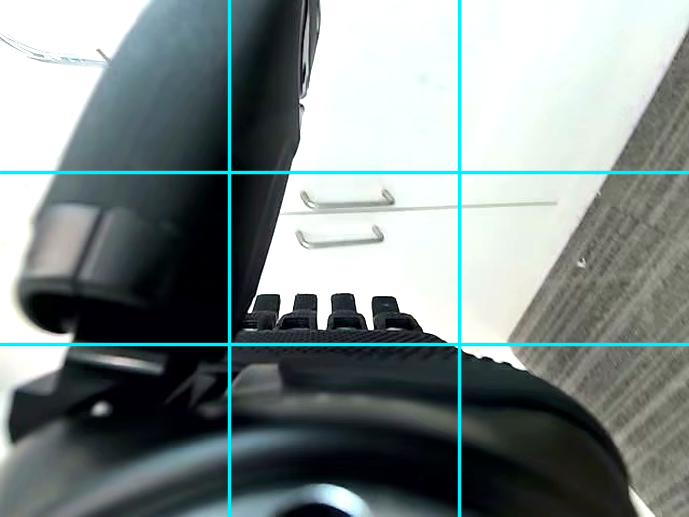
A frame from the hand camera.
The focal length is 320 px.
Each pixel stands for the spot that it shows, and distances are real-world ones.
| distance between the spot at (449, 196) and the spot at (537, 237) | 0.277 m |
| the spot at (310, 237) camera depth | 0.461 m |
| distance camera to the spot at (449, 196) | 0.517 m |
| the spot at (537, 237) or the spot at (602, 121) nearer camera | the spot at (602, 121) |
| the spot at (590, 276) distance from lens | 0.668 m |
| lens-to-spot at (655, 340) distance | 0.570 m |
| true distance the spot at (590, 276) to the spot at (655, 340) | 0.150 m |
